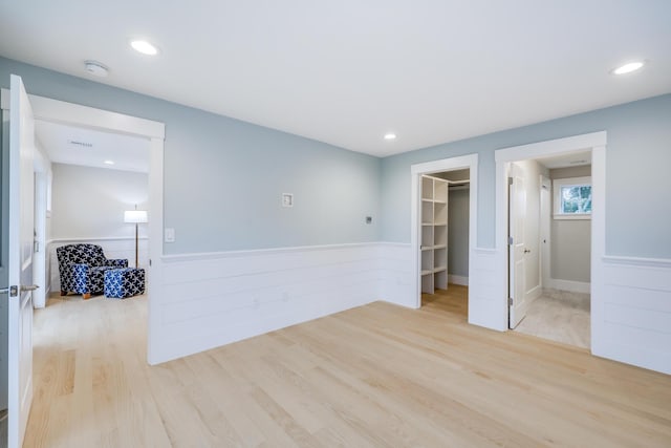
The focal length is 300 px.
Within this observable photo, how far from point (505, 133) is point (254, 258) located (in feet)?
10.9

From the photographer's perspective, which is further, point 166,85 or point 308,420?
point 166,85

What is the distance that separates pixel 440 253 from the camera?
580cm

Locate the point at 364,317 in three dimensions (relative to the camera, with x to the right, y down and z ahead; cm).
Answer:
(40, 129, 408)

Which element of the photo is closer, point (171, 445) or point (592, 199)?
point (171, 445)

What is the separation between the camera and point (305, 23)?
171cm

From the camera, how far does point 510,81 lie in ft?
7.77

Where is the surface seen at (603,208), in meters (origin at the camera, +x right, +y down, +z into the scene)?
(2.62, -0.15, 2.89)

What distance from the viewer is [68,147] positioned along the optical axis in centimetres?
460

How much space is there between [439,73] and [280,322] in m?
3.09

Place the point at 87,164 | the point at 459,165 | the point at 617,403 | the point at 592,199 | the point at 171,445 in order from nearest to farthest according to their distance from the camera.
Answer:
the point at 171,445 → the point at 617,403 → the point at 592,199 → the point at 459,165 → the point at 87,164

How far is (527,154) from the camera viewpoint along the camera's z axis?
11.0 ft

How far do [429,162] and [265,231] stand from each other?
99.7 inches

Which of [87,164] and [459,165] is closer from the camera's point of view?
[459,165]

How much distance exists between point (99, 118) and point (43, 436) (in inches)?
88.6

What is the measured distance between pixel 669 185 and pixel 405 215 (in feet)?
9.05

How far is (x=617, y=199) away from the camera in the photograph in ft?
9.29

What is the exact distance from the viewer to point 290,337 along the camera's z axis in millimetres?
3359

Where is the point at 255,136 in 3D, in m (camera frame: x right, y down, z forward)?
(-0.93, -1.01, 3.42)

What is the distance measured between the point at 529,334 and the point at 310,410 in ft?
9.35

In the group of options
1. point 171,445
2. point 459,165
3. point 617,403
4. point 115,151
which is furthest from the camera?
point 115,151

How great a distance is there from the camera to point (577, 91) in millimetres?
2541

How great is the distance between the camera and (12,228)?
59.7 inches
